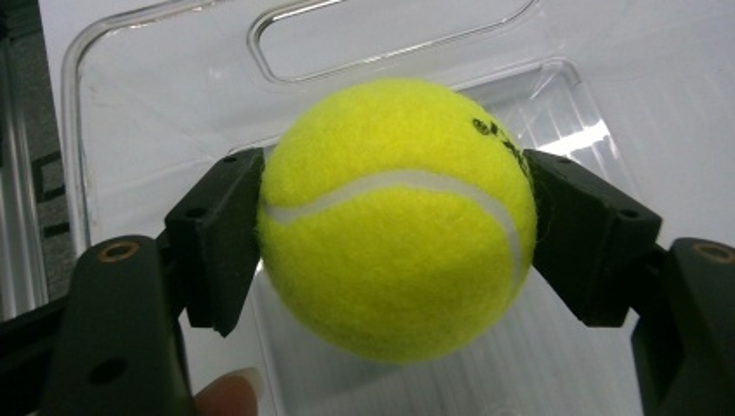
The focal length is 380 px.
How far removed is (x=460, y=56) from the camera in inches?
5.77

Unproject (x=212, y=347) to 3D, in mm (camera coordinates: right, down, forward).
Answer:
(-52, 47, 126)

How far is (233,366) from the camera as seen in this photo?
4.89 inches

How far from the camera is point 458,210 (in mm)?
77

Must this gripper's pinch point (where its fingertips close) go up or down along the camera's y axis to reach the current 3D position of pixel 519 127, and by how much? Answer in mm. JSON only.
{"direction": "up", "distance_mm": 26}

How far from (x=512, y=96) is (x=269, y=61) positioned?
0.101 metres

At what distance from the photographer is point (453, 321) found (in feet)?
0.274

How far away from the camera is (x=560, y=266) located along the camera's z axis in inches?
3.60

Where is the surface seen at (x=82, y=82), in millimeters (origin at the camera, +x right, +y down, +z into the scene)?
(-126, -56, 165)

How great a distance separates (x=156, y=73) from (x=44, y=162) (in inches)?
39.24

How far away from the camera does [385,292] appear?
0.080 m

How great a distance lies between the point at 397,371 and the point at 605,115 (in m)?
0.120

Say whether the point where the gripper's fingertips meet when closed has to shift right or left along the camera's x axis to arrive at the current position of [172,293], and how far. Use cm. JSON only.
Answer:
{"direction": "left", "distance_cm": 4.5}

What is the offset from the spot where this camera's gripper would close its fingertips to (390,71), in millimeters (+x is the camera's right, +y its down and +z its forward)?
(5, -51, 45)

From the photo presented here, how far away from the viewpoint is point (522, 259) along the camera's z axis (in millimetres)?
87

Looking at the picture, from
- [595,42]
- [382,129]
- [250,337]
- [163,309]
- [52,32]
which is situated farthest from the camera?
[52,32]

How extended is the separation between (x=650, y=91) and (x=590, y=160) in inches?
1.53

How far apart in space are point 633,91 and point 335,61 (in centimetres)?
11.8

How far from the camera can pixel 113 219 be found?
0.150 meters

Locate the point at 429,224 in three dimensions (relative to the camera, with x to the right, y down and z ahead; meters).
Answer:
(0.012, 0.003, 0.077)

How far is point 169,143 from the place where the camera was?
0.514ft

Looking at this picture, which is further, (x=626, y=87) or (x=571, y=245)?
(x=626, y=87)

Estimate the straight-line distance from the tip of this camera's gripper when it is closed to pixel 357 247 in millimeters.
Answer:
32

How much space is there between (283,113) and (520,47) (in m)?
0.098

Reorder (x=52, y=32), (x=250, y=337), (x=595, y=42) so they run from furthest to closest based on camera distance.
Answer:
(x=52, y=32) > (x=595, y=42) > (x=250, y=337)

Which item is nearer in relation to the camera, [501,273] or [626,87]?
[501,273]
